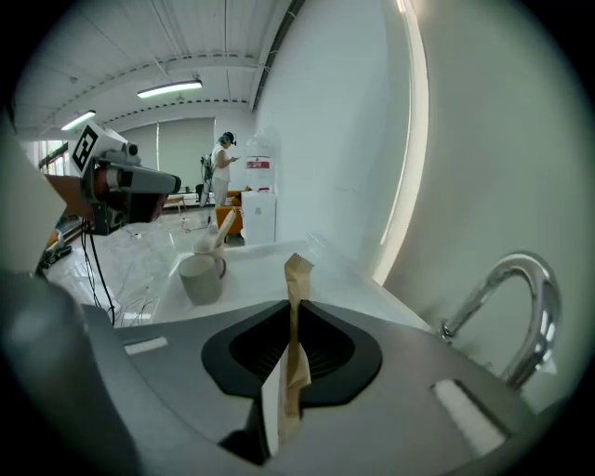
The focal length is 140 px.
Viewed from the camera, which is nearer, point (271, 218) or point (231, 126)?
point (271, 218)

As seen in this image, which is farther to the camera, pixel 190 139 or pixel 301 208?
pixel 190 139

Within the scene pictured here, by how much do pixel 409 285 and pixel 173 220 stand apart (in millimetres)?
3995

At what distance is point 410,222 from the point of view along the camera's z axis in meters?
0.351

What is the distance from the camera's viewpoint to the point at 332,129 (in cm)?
42.1

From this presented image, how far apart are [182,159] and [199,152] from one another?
1.749 ft

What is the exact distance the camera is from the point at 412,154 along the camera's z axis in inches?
11.47

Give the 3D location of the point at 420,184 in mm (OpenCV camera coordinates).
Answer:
(347, -134, 309)

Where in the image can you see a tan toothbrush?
(297, 272)

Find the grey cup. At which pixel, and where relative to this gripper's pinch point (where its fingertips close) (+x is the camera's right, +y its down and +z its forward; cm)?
(203,278), offset (-18.6, 4.2, 13.9)

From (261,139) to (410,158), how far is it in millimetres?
1099

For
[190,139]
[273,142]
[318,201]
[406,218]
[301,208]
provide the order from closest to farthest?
[406,218], [318,201], [301,208], [273,142], [190,139]

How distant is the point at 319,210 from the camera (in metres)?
0.560

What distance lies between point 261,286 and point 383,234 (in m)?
0.376

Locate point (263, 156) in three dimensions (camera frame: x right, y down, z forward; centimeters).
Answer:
(-28.5, -62.5, 106.3)

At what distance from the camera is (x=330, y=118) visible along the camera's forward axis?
1.372 feet

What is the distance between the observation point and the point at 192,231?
89.91 inches

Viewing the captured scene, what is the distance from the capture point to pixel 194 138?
2949 mm

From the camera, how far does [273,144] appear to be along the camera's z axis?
105.1cm
